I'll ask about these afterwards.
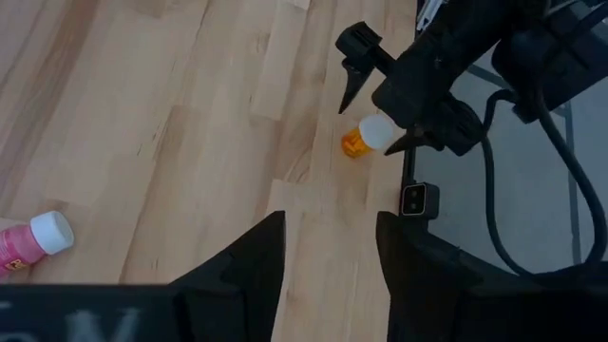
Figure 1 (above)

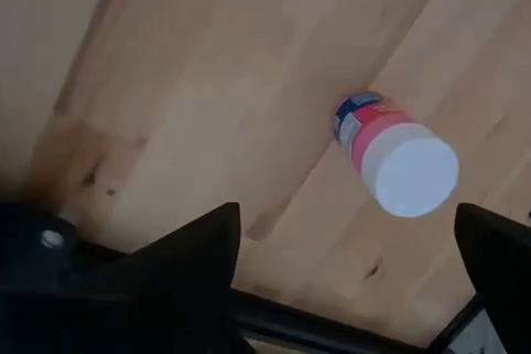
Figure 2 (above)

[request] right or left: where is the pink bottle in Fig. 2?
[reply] Right
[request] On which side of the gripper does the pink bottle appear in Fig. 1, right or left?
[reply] Left
